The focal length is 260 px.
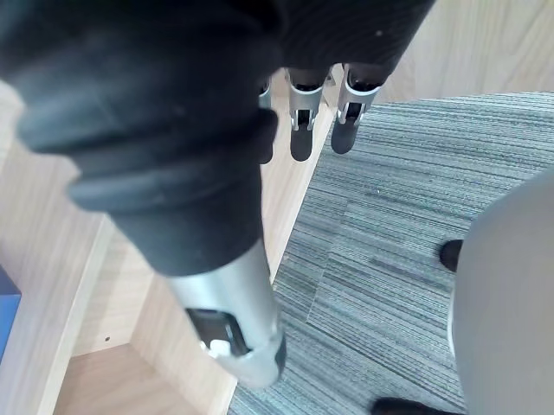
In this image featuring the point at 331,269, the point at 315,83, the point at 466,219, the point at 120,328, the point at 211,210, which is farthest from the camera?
the point at 120,328

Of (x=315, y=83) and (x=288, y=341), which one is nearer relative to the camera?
(x=315, y=83)

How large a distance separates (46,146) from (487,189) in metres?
0.647

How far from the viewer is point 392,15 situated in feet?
0.205

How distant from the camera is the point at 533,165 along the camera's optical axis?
472 mm

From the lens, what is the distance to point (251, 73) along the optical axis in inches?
2.01

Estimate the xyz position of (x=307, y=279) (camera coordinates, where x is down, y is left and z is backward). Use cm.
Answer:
(15.3, -9.5, -64.3)

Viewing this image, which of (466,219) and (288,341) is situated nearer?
(466,219)

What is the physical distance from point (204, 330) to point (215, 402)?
730 mm

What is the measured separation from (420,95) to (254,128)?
615 millimetres

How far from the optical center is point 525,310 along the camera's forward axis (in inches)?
4.36

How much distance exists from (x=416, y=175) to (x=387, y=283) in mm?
239

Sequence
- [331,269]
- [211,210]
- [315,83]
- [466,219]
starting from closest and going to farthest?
[211,210] → [315,83] → [466,219] → [331,269]

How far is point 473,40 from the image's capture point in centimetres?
37.8

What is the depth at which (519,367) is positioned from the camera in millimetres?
111

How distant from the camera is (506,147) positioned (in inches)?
19.54

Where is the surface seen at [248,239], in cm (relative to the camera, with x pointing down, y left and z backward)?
(0.5, 0.5, -6.1)

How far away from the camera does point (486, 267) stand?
128mm

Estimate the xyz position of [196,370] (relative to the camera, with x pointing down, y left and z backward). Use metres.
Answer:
(0.390, 0.184, -0.667)

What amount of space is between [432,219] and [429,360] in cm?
27.6

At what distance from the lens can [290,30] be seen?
6.1 centimetres

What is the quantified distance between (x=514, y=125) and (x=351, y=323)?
0.509 meters

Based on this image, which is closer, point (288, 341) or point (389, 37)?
point (389, 37)
